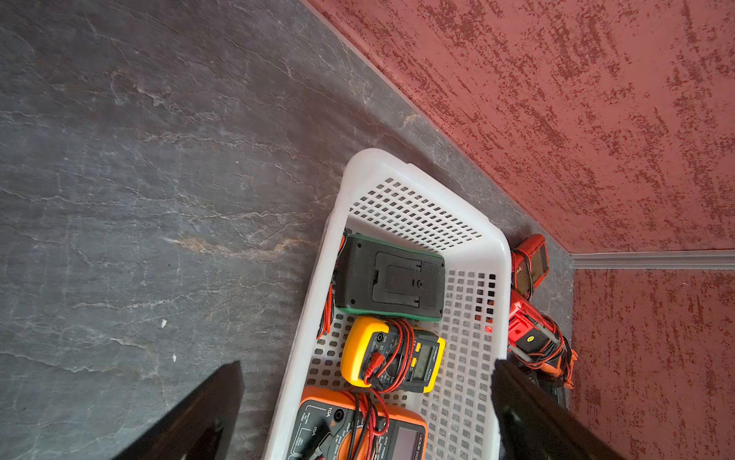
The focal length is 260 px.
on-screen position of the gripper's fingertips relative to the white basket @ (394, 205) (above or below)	Below.
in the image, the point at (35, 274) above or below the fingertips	Above.
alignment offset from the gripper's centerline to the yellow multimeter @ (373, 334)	0.9 centimeters right; 12.6 centimeters down.
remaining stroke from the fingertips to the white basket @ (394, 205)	19.6 centimeters.
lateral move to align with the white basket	3.2 centimeters right.
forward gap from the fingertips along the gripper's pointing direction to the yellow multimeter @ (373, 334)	13.1 centimeters.
